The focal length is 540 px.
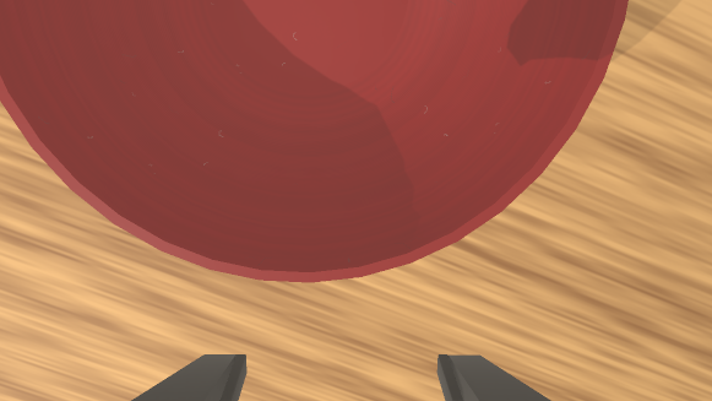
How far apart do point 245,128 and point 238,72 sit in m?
0.018

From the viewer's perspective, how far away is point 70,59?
147mm

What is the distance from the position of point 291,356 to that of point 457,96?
11.7cm

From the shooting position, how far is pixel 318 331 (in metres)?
0.208

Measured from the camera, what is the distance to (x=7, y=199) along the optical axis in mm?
191

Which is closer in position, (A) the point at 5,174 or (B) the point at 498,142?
(B) the point at 498,142

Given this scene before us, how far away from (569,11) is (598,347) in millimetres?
134

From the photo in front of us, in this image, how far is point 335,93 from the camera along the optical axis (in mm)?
179

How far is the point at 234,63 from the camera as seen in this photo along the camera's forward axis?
0.176 meters

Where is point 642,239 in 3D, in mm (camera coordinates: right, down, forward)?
(105, 14, 201)

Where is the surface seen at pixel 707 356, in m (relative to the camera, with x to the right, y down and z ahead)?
(0.138, 0.061, 0.216)

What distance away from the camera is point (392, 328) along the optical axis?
209mm

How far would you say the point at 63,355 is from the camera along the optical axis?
208 millimetres

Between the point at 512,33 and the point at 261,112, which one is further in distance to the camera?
the point at 261,112

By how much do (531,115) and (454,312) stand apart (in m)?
0.090

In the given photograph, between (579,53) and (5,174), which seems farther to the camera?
(5,174)

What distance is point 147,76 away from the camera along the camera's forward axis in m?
0.164
